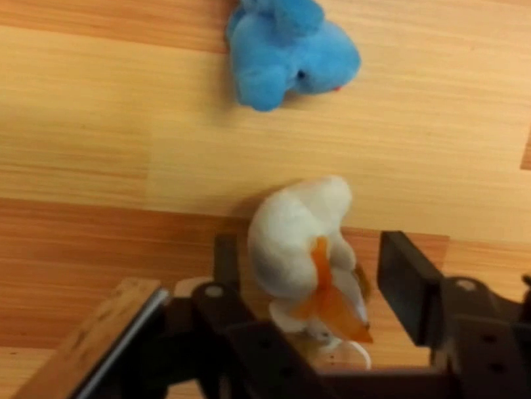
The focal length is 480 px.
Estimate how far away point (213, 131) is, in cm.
19.3
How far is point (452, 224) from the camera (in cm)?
21.4
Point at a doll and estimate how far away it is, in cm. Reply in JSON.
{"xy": [285, 237], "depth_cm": 17.3}
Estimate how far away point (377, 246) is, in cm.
21.2
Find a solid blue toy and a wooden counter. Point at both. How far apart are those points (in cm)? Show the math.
Solid blue toy: pixel (290, 46), depth ≈ 15.1 cm
Wooden counter: pixel (14, 152), depth ≈ 18.7 cm
Offset in the image plane ≈ 10.7 cm
Depth offset = 18.7 - 15.1 = 3.6 cm
Straight-line distance = sqrt(offset in the image plane^2 + depth offset^2) = sqrt(10.7^2 + 3.6^2) = 11.3 cm
